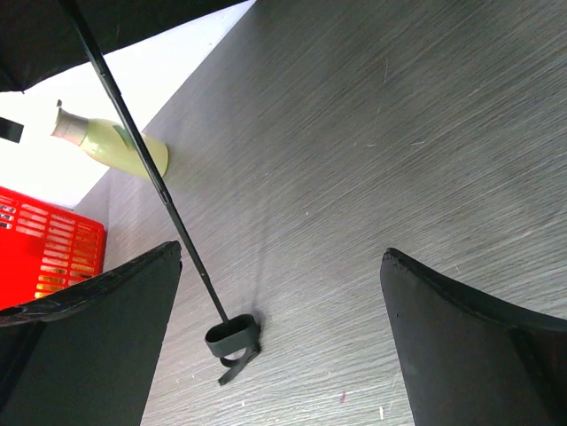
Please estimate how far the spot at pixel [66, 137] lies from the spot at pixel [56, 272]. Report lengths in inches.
10.2
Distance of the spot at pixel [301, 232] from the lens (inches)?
14.6
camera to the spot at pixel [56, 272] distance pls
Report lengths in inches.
24.6
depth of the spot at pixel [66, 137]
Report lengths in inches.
20.7
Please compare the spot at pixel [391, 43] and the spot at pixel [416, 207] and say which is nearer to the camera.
spot at pixel [416, 207]
